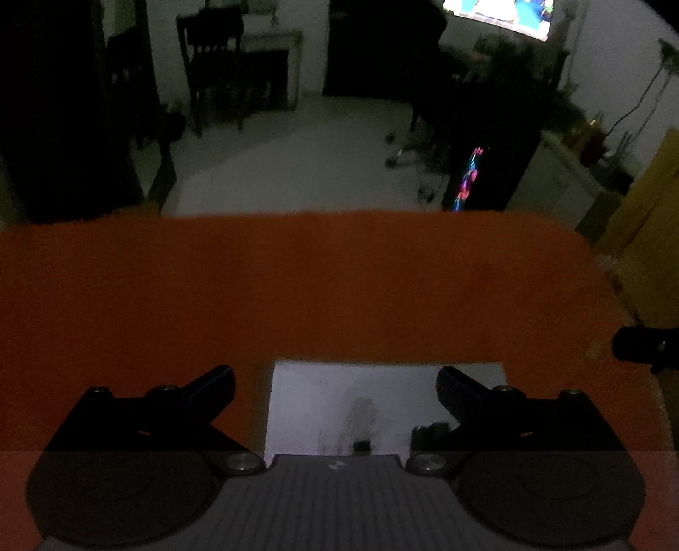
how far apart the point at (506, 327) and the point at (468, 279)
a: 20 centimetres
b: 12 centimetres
b
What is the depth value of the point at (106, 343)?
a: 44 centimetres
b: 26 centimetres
a
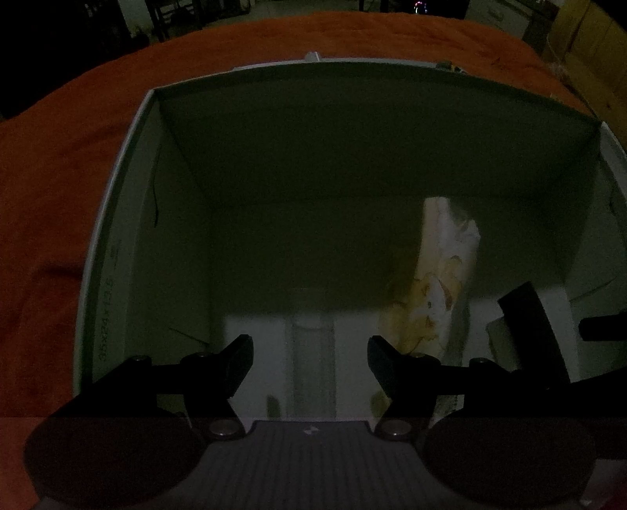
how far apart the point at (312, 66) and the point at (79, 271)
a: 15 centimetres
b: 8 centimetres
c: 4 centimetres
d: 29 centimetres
d
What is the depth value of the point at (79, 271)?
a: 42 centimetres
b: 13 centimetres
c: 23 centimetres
c
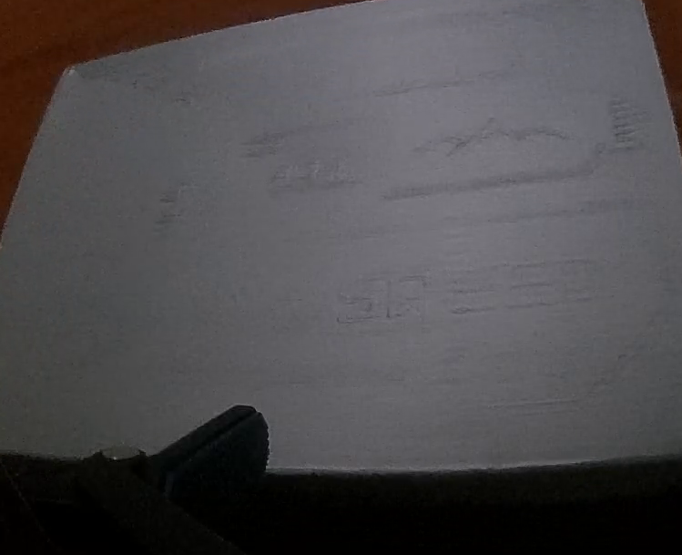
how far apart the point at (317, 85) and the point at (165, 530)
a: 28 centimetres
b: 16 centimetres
a
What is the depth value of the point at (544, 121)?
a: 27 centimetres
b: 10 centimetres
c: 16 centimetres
a
